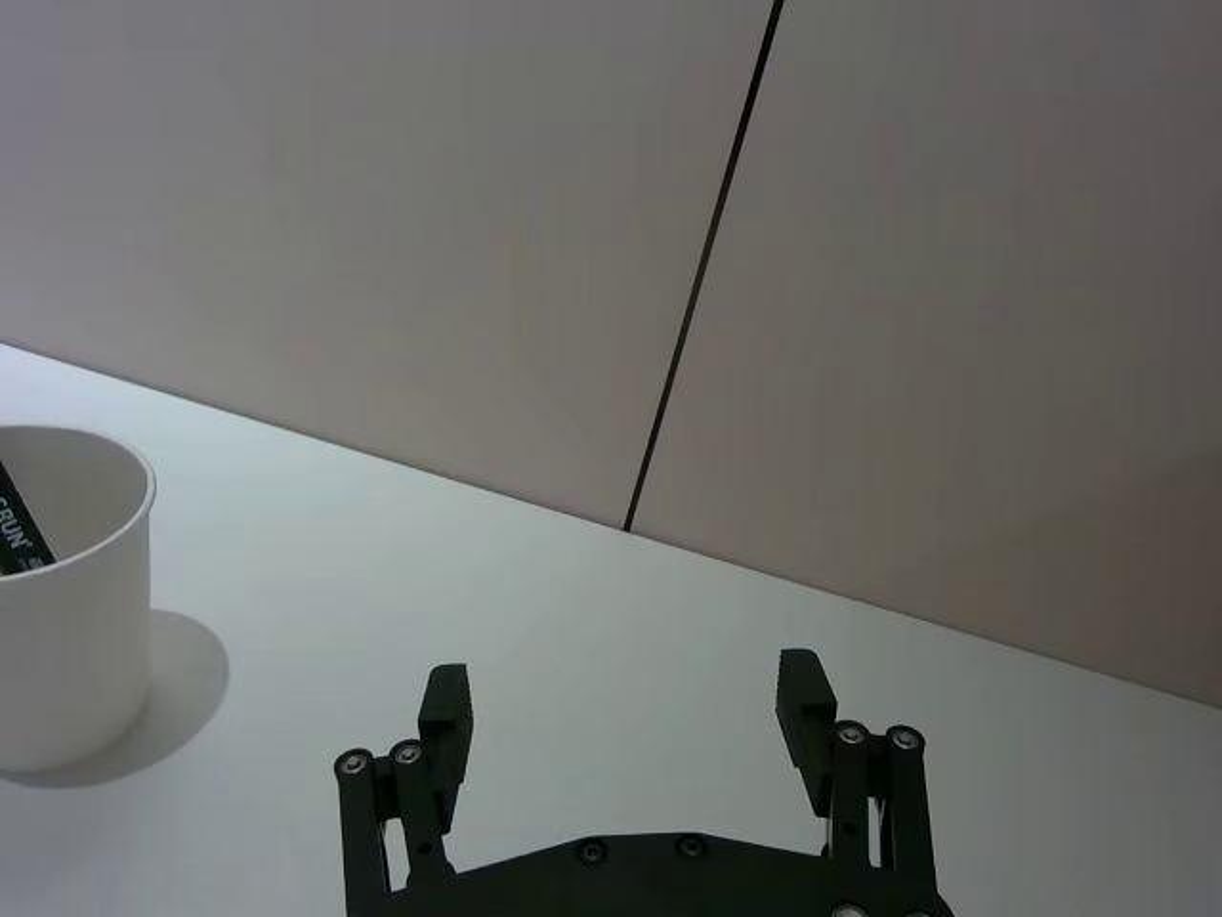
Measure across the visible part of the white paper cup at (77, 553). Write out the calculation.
True span ≈ 12.9 cm
Edge pixels: (77, 430), (77, 759)
Span in the image = 759 - 430 = 329 px
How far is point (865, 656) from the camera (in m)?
0.45
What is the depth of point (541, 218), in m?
0.40
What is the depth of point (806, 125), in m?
0.35
